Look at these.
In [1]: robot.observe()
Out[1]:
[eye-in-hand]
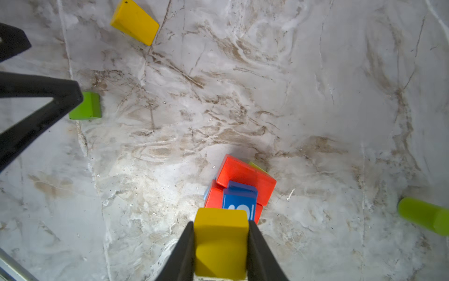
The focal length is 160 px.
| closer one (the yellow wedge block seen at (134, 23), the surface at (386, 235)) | yellow wedge block seen at (134, 23) |
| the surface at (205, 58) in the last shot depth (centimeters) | 21 |
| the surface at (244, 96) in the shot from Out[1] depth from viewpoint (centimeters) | 21 |
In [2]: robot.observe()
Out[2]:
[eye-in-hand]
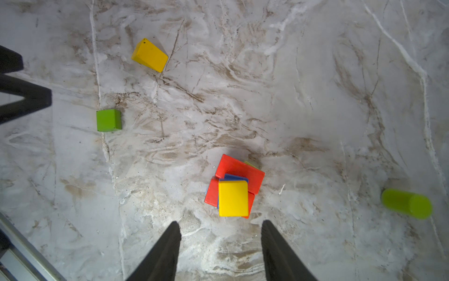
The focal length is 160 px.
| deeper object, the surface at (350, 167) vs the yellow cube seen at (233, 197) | surface at (350, 167) |
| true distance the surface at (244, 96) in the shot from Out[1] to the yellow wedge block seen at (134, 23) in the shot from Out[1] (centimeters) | 16 |
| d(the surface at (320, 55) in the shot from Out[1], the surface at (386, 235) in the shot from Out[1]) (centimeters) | 25 |
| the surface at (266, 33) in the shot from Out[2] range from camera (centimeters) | 27 |
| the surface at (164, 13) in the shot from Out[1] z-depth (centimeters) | 21 |
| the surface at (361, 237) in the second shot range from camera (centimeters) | 24 |
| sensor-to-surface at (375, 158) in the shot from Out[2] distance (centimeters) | 25 |
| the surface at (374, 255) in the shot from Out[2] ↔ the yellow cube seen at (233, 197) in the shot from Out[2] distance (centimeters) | 26 |
